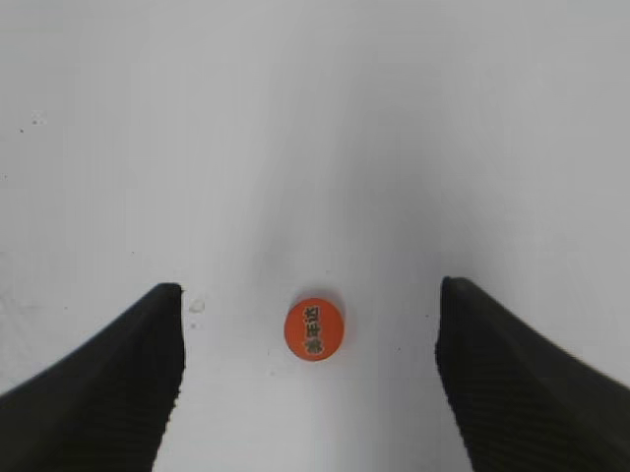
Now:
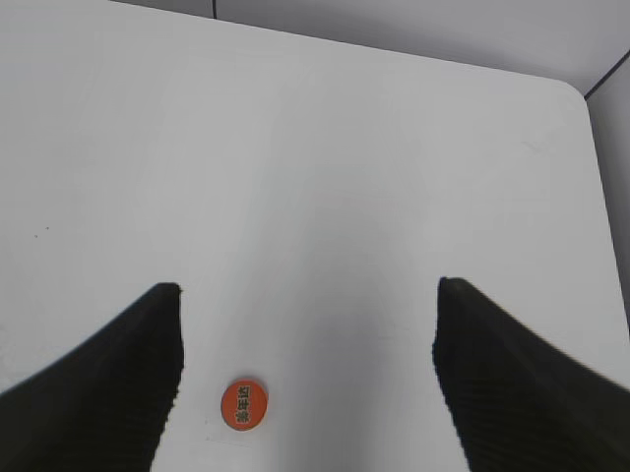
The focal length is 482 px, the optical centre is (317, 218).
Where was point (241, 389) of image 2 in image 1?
[309, 311]
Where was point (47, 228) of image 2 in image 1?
[35, 120]
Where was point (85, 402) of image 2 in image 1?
on the gripper
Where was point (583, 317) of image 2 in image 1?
out of view
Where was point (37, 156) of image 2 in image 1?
[8, 25]
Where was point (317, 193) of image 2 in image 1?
[388, 34]
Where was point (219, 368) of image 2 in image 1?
[276, 285]
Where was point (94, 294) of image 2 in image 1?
[107, 201]
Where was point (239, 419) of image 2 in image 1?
[310, 349]
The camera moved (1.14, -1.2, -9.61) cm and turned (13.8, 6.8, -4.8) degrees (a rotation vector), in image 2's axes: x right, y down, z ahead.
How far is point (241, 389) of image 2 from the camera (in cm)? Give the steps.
Match in image 1: (309, 311)
Lens distortion: small
Corrected for the turn = (309, 311) rotated by (-13.8, -6.8, 4.8) degrees = (234, 438)
Shift in y = 438 - 389 = 49 px
Pixels from centre = 438 - 218 = 220 px
Depth = (focal length * move down - pixels from centre * move ahead) / shift = (482 * (-1.2) - 220 * (-9.61)) / 49 = (-578.4 - (-2114.2)) / 49 = 1535.8 / 49 = 31.3 cm
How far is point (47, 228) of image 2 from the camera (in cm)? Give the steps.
Match in image 1: (35, 120)
Lens distortion: small
Corrected for the turn = (35, 120) rotated by (-13.8, -6.8, 4.8) degrees = (-34, 208)
Shift in x = -34 - 47 = -81 px
Pixels from centre = -34 - 317 = -351 px
Depth = (focal length * move right - pixels from centre * move ahead) / shift = (482 * 1.14 - (-351) * (-9.61)) / (-81) = (549.48 - 3373.11) / (-81) = -2823.63 / (-81) = 34.9 cm
